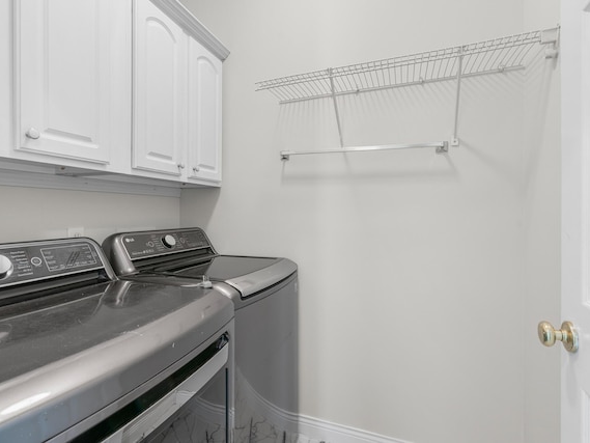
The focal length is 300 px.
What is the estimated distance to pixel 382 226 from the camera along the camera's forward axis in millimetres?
1651

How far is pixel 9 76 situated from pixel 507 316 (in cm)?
213

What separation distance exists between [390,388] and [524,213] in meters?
1.10

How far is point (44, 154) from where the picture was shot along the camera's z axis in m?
0.93

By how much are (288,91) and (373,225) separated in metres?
0.94

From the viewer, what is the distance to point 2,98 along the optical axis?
0.82 meters

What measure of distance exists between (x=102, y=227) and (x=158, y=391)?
1148 mm

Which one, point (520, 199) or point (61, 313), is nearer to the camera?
point (61, 313)

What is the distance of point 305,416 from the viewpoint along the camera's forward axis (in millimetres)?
1766

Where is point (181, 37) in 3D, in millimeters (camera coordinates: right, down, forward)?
(-595, -961, 1538)

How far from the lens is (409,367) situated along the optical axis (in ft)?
5.28

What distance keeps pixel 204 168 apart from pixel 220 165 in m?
0.17

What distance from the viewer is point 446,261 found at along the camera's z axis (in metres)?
1.55

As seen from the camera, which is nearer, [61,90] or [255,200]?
[61,90]

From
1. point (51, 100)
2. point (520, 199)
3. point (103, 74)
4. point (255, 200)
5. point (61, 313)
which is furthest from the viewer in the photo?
point (255, 200)

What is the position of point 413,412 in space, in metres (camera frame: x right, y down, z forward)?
(0.62, 1.00, 1.61)

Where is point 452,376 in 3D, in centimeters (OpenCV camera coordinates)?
(78, 77, 154)

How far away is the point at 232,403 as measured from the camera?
1.00 meters

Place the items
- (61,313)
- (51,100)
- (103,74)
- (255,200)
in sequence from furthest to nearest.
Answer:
(255,200) → (103,74) → (51,100) → (61,313)

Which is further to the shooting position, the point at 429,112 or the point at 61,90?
the point at 429,112

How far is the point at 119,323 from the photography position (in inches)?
28.5

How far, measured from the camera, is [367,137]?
167 cm

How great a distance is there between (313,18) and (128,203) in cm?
152
